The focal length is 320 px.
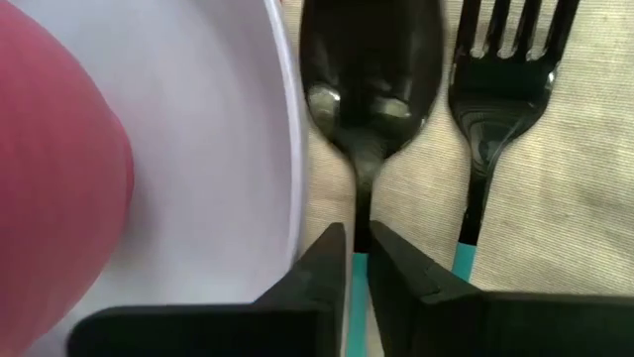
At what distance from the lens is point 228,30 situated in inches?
4.69

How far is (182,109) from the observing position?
13.4cm

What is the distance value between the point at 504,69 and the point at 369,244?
6.3 cm

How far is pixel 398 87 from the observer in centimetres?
9.6

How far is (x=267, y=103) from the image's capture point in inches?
4.62

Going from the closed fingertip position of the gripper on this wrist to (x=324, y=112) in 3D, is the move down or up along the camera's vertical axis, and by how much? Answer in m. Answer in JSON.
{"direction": "up", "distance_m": 0.041}

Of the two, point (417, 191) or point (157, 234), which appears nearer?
point (417, 191)

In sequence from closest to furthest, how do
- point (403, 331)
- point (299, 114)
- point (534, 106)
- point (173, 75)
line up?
point (403, 331) → point (534, 106) → point (299, 114) → point (173, 75)

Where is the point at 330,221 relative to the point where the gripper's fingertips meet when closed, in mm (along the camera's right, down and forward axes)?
(-8, -3, 7)

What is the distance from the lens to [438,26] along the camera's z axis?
9.2cm

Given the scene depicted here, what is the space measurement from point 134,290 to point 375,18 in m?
0.16

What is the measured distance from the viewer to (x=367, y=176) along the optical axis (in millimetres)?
107

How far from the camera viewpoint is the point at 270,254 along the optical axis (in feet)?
0.41

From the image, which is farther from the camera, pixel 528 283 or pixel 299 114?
pixel 299 114

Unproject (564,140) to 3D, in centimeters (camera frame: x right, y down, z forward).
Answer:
(6.4, -1.0, 8.4)

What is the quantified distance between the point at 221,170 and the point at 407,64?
82 mm

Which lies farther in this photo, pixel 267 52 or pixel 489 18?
pixel 267 52

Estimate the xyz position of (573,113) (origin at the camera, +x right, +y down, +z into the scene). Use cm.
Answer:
(6.5, -1.7, 8.3)

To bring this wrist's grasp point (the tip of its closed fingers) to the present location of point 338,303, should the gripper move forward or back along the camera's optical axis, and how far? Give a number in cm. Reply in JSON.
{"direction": "back", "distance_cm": 4.5}

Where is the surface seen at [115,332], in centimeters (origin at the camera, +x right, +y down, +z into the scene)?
(-2.3, 1.7, 3.5)

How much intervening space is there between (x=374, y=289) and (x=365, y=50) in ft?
0.23

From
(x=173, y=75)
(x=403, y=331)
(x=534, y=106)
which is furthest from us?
(x=173, y=75)

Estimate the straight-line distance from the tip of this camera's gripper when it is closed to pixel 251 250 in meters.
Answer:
0.05

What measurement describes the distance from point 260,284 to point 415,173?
0.07 metres

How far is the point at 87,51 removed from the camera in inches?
5.79

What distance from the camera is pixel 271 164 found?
121 mm

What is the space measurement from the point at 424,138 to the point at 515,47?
1.36 inches
